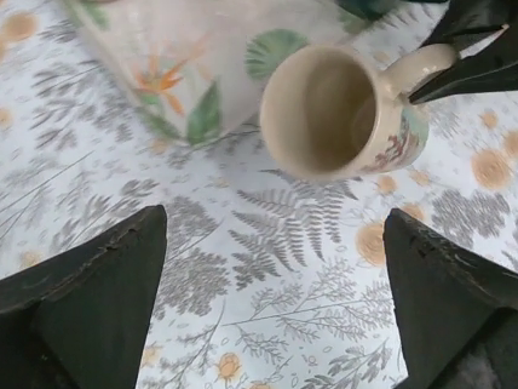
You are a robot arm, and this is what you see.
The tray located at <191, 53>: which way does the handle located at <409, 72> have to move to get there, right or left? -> left
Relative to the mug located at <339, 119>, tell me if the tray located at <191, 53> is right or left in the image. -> left
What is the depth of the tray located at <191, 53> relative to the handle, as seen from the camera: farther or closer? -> farther
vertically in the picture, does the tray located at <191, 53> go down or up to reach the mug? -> down
